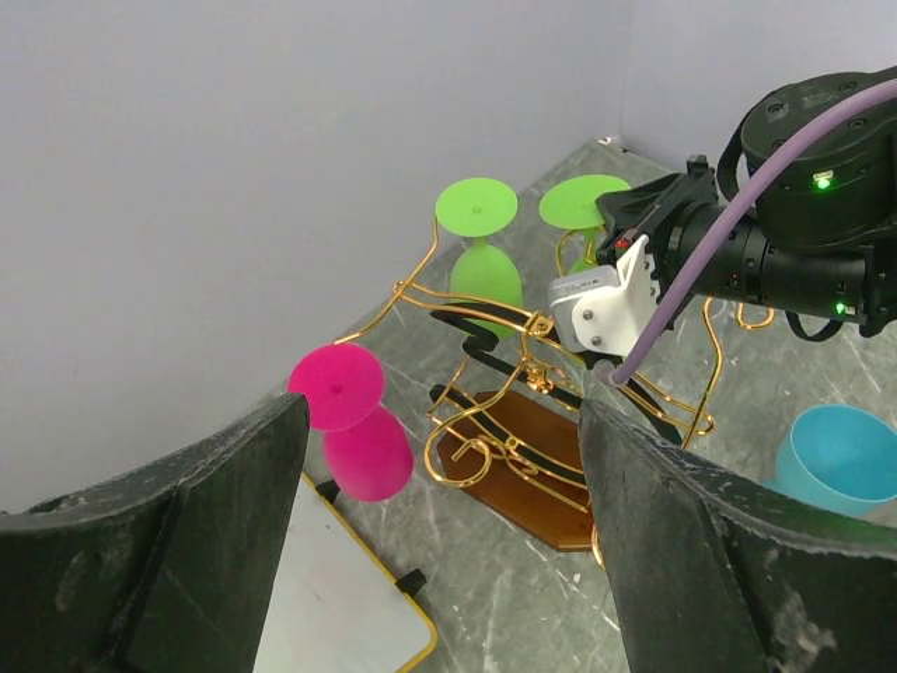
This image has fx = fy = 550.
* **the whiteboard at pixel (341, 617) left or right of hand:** Left.
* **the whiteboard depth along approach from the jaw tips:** 49 mm.
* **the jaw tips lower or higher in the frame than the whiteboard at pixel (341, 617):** Higher.
